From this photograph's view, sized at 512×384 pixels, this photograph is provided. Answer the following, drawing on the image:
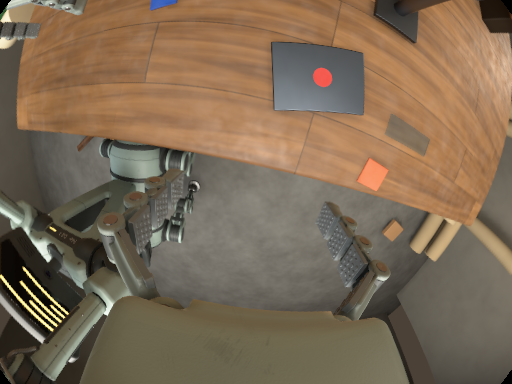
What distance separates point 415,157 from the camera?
1.130ft

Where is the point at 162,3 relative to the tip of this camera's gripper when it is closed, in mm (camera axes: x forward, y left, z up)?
(46, 179, 368)

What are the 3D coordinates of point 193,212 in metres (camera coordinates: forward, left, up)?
(1.423, 0.494, -0.162)

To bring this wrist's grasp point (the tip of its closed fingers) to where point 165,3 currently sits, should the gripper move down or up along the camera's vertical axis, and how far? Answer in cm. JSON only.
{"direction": "up", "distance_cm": 36.6}

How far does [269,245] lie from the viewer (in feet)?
5.178

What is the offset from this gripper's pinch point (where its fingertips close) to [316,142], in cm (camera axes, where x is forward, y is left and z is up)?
(18.8, -11.7, 10.0)

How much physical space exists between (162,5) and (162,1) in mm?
11

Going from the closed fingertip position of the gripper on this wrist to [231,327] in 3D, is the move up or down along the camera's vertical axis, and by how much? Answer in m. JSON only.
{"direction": "down", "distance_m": 0.026}

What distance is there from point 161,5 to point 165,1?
0.011 meters

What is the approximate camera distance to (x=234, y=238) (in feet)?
5.052

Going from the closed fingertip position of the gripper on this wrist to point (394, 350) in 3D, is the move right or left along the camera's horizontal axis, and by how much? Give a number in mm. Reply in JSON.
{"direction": "right", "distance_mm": 41}

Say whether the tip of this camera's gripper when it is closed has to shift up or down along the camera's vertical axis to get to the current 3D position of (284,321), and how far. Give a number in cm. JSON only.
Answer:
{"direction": "down", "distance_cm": 3.0}

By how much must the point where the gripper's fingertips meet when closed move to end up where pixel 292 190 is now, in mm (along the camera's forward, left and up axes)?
(1193, -266, 16)

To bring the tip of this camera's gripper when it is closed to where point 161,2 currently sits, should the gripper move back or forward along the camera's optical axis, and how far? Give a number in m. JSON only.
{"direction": "forward", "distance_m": 0.045}

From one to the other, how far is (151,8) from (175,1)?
0.173 ft

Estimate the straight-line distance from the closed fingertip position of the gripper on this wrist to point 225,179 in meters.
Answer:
1.174

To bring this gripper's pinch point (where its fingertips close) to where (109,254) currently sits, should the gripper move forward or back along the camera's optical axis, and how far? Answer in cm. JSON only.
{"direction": "back", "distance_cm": 8.0}

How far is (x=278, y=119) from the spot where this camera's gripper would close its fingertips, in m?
0.221

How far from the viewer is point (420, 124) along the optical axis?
307 millimetres

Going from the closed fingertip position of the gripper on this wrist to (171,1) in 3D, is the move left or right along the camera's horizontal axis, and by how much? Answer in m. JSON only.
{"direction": "left", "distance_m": 0.159}
